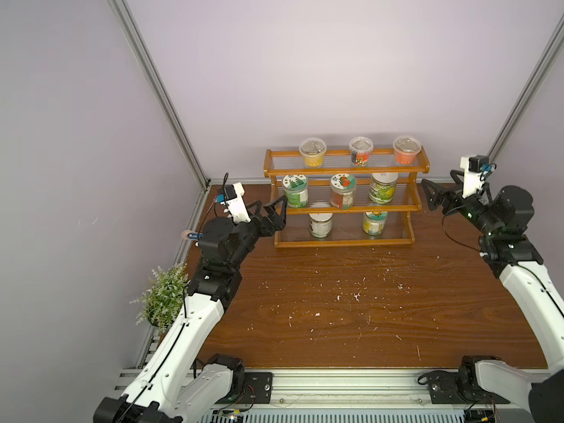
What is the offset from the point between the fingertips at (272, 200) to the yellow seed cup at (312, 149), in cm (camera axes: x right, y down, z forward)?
9.8, -15.0, 10.5
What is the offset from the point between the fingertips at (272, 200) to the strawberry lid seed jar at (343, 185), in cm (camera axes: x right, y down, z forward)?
19.0, -4.9, 15.5
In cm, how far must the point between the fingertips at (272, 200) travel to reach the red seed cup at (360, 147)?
30.5
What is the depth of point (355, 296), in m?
0.909
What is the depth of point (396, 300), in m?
0.911
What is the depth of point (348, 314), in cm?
87.5
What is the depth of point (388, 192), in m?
0.913
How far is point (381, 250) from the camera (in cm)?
102.1
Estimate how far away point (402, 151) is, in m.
0.840
